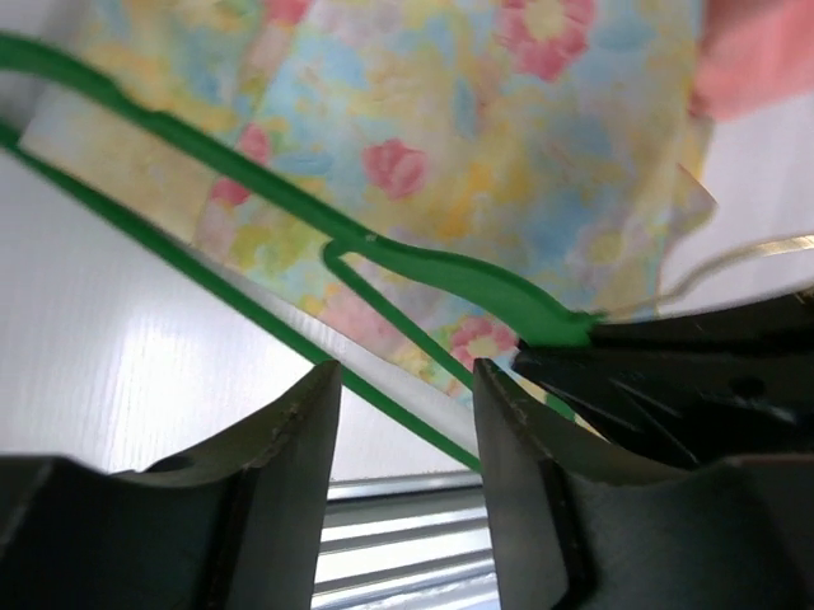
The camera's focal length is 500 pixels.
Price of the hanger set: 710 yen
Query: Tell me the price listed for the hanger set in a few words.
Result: 710 yen
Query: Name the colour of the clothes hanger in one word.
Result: Green
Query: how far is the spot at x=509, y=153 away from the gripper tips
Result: 14.6 cm
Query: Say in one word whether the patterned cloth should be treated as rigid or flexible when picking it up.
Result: Flexible
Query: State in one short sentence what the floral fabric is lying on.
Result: The floral fabric is lying on a white surface.
